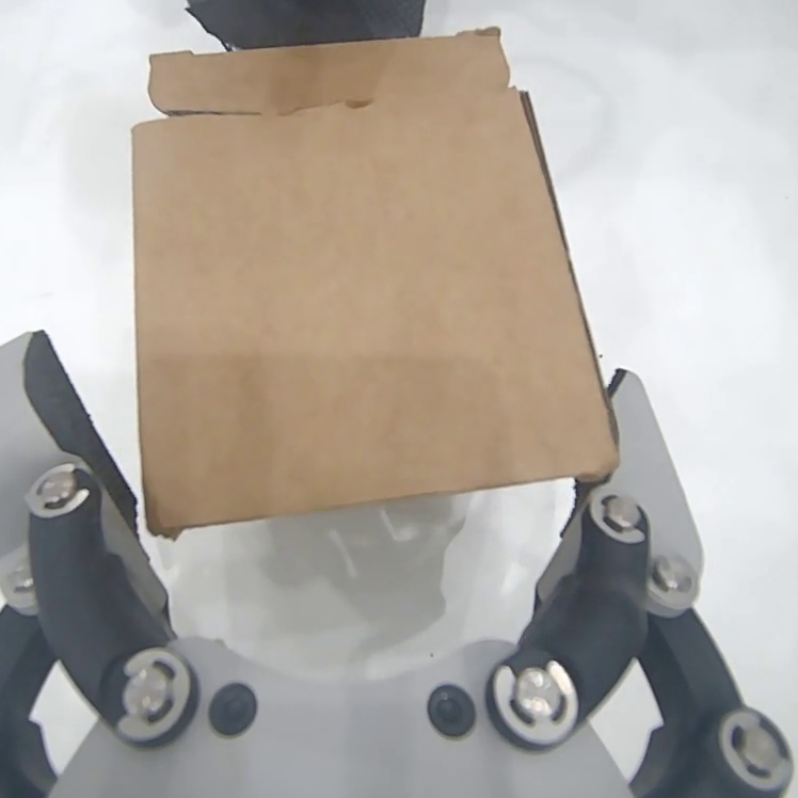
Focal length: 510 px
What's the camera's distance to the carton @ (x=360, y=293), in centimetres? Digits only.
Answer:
9.5
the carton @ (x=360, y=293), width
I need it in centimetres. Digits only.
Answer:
8.3
